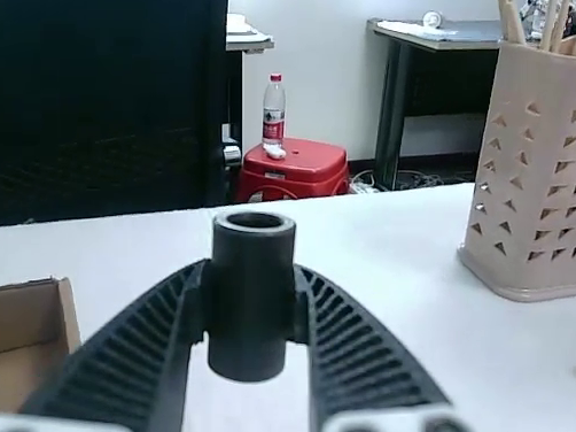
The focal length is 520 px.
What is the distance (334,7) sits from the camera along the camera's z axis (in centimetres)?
167.6

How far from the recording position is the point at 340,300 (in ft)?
0.379

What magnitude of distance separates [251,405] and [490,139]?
22.0 centimetres

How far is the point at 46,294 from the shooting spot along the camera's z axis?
27.4 cm

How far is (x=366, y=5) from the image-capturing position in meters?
1.696

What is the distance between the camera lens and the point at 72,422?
0.251 feet

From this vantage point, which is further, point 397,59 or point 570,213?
point 397,59

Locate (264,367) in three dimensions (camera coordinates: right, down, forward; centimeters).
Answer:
(-0.6, 3.6, 12.4)

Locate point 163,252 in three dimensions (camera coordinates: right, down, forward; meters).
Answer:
(-0.094, 0.027, 0.389)

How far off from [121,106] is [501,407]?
587 millimetres

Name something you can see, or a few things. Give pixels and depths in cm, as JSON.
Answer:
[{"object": "upright black sleeve", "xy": [251, 324], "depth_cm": 12.1}, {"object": "beige perforated holder", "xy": [559, 194], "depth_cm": 30.5}]

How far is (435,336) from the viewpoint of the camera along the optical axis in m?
0.315

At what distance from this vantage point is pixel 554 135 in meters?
0.289

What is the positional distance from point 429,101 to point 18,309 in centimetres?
169.4

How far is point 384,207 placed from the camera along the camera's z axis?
1.544ft

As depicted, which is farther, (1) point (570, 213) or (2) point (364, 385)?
(1) point (570, 213)

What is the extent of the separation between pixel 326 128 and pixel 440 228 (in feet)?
4.774

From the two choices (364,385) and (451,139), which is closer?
(364,385)
